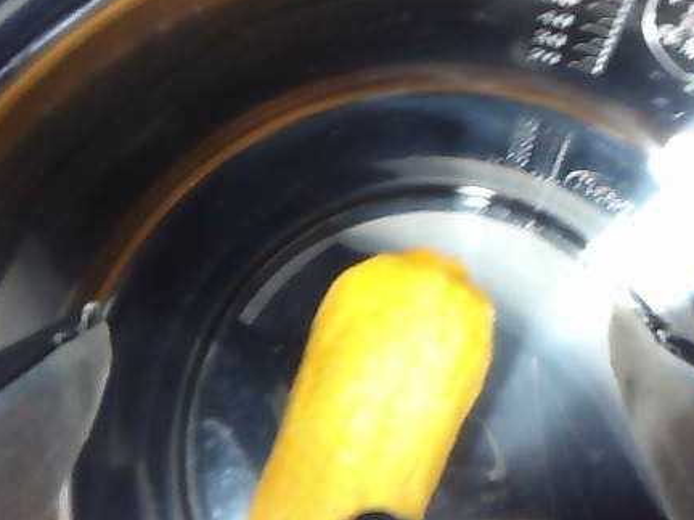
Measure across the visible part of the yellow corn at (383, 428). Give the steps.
Physical size ≈ 3.7 cm
Edges: (291, 397), (449, 450)
Size in the image = √((449 − 291)² + (450 − 397)²) = 167 px
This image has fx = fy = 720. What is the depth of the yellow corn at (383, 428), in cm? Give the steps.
Depth = focal length × physical size ÷ size in the image = 720 × 3.7 ÷ 167 = 16.0 cm
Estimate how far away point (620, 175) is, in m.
0.187
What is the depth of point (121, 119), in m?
0.163
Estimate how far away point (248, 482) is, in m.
0.196
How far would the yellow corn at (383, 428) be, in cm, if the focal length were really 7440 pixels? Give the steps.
Depth = focal length × physical size ÷ size in the image = 7440 × 3.7 ÷ 167 = 164.8 cm
